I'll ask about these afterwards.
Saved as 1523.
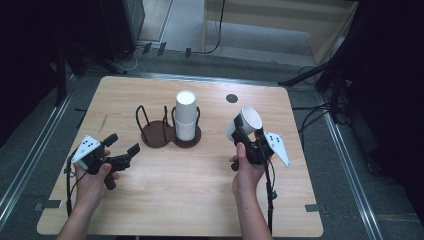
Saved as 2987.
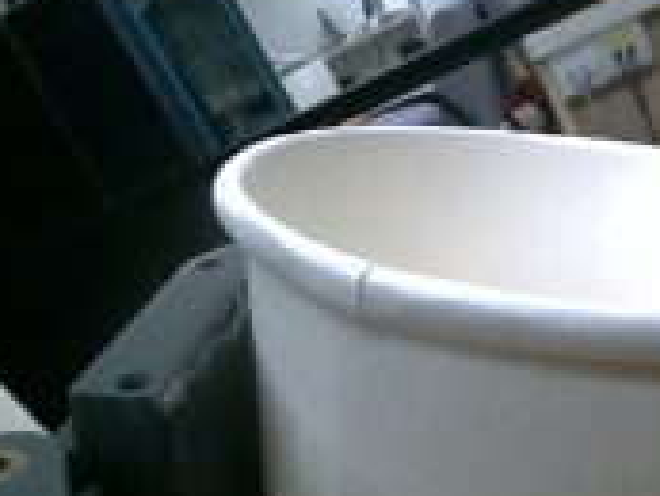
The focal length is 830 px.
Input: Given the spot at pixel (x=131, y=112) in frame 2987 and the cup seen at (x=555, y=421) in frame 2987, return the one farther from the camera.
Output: The spot at pixel (x=131, y=112) in frame 2987.
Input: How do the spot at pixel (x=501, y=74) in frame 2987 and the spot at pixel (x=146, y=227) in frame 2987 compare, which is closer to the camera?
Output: The spot at pixel (x=146, y=227) in frame 2987.
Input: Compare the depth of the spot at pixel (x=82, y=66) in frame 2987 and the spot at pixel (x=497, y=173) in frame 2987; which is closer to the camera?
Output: The spot at pixel (x=497, y=173) in frame 2987.
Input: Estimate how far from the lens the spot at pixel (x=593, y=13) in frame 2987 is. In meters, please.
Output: 1.35 m.
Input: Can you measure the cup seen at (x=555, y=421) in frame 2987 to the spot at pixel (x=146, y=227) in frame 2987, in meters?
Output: 1.41 m.
